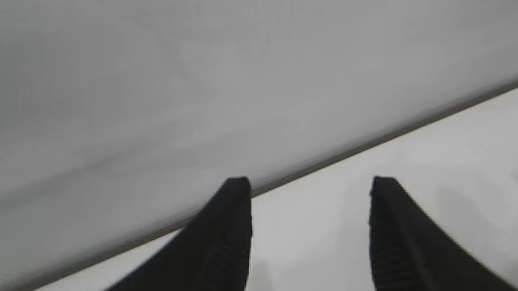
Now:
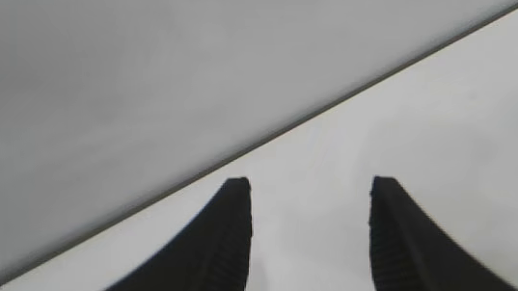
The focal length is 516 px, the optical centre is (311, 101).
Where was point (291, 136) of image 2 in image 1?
[341, 164]
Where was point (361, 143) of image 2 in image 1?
[419, 181]
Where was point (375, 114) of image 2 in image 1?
[436, 150]
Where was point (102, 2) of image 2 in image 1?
out of view
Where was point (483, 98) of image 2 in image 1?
out of view
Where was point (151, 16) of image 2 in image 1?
[219, 3]
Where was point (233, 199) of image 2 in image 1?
on the gripper
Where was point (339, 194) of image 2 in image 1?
hidden
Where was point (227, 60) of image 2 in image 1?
[288, 67]
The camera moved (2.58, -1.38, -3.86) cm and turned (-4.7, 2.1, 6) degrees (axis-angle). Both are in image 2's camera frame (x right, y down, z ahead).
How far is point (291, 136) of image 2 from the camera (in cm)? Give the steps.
In image 1: (341, 164)
Lens distortion: small
Corrected for the turn = (341, 164) rotated by (4.7, -2.1, -6) degrees = (326, 119)
Disparity in x = 326 - 291 = 35 px
Pixels from centre = 326 - 311 = 15 px
Depth = (focal length * move right - pixels from centre * move ahead) / disparity = (516 * 2.58 - 15 * (-3.86)) / 35 = (1331.28 - (-57.9)) / 35 = 1389.18 / 35 = 39.7 cm
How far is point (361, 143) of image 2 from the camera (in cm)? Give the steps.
In image 1: (419, 181)
Lens distortion: small
Corrected for the turn = (419, 181) rotated by (4.7, -2.1, -6) degrees = (404, 127)
Disparity in x = 404 - 361 = 43 px
Pixels from centre = 404 - 311 = 93 px
Depth = (focal length * move right - pixels from centre * move ahead) / disparity = (516 * 2.58 - 93 * (-3.86)) / 43 = (1331.28 - (-358.98)) / 43 = 1690.26 / 43 = 39.3 cm
